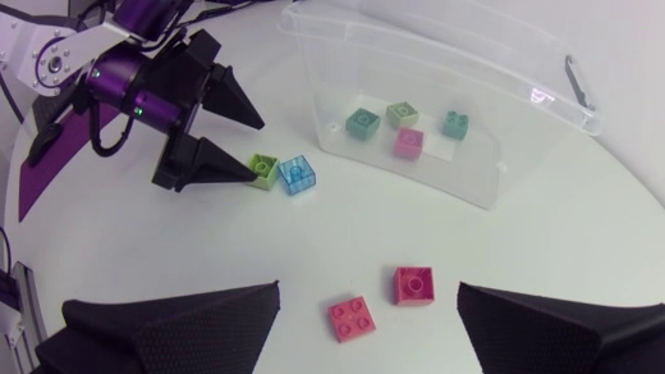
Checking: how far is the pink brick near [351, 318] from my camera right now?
23.0 centimetres
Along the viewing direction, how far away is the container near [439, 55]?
17.7 centimetres
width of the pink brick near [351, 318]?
3.2 centimetres
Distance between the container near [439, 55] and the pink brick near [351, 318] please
21.3 centimetres
